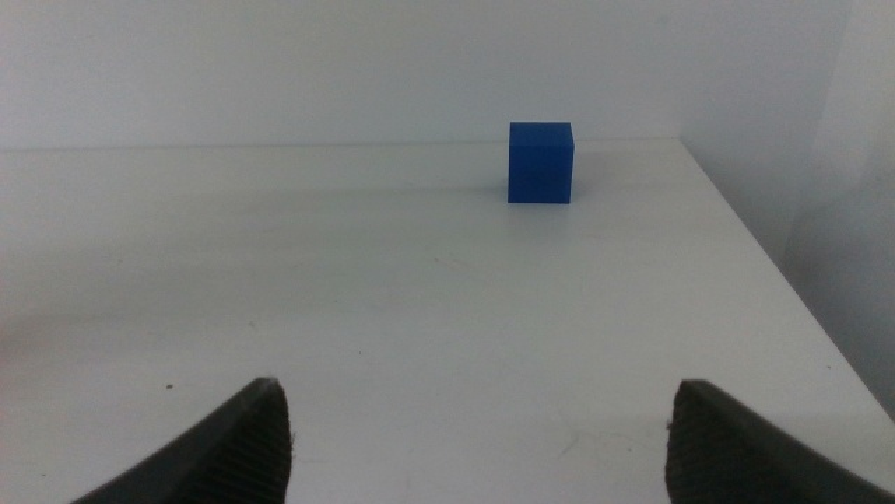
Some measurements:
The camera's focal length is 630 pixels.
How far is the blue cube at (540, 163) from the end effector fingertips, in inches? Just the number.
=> 15.7
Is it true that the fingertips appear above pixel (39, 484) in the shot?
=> yes
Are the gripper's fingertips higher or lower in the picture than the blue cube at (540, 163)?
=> lower
